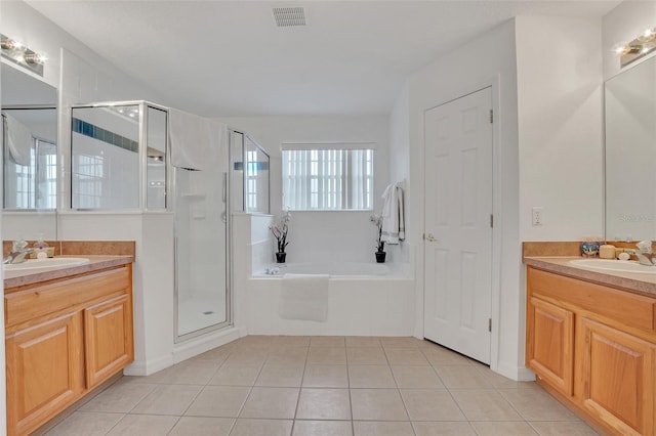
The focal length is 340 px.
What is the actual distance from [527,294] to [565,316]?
362 mm

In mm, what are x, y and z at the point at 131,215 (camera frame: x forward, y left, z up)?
(2354, 1340, 17)

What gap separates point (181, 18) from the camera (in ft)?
7.45

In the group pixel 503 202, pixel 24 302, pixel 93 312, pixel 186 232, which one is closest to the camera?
pixel 24 302

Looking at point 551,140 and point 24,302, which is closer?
point 24,302

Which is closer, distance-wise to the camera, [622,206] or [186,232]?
[622,206]

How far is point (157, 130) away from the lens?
2516mm

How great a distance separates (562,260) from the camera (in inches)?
82.6

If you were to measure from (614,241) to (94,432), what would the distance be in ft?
10.5

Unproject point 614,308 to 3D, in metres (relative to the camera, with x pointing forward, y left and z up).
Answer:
(1.59, -1.33, -0.42)

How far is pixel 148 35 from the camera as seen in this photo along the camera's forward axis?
2.46m

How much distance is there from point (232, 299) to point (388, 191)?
74.0 inches

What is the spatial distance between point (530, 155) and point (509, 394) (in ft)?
4.99

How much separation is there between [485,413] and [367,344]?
44.4 inches

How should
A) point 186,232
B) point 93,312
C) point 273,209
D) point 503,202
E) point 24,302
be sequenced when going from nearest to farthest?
point 24,302 → point 93,312 → point 503,202 → point 186,232 → point 273,209

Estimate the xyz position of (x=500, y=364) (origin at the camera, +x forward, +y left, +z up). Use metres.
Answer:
(2.38, -1.19, -1.01)

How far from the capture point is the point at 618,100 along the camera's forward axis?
2182 mm

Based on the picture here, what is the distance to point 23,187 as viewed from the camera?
2104 millimetres

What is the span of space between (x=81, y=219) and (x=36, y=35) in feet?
3.94

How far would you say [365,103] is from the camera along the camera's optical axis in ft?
12.7

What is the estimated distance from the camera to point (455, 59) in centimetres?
267

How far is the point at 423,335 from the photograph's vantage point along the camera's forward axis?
2980mm

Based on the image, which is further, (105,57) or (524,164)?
(105,57)
